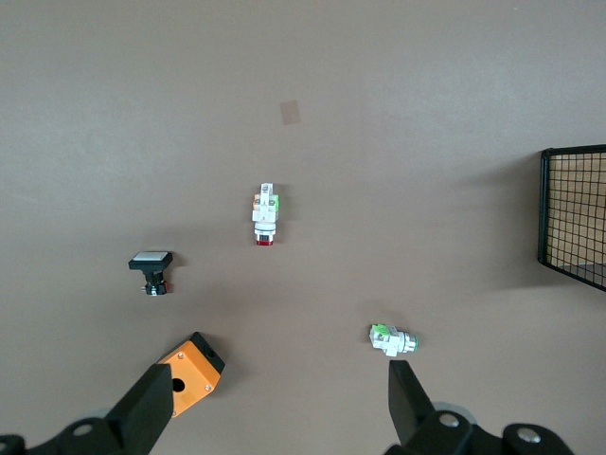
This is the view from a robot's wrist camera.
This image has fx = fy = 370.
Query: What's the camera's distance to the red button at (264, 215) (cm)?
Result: 47.8 centimeters
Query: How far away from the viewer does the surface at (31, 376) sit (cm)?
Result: 57.4 centimeters
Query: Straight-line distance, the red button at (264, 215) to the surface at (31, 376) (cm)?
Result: 46.3 centimeters
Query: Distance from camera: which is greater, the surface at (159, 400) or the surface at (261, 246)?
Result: the surface at (261, 246)
